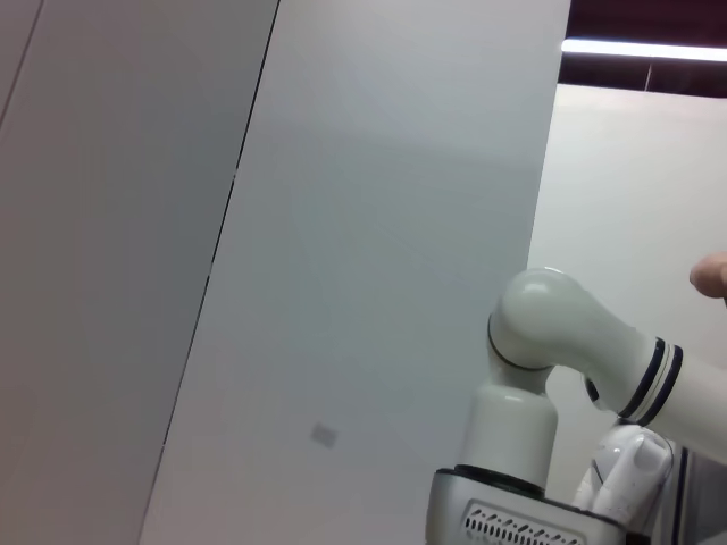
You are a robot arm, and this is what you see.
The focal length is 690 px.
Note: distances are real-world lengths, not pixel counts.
1. Estimate the distance that separates point (x=65, y=437) and point (x=370, y=251).
Approx. 413 millimetres
2. Quick one: depth of point (x=65, y=437)?
Approx. 669 millimetres
3. For this image, determine the depth of point (x=370, y=251).
Approx. 886 millimetres
4. Less than 400 millimetres between the lens and point (x=370, y=132)?
Nope
5. Can you tell if point (x=378, y=447) is more than 1400 millimetres away from the camera?
Nope
6. does point (x=60, y=411) exceed 1000 millimetres in distance from the camera
Nope
7. Length of the straight line joining point (x=219, y=439) and point (x=60, y=411)?
Approx. 241 millimetres
8. Estimate the camera's range to point (x=456, y=227).
Approx. 876 millimetres
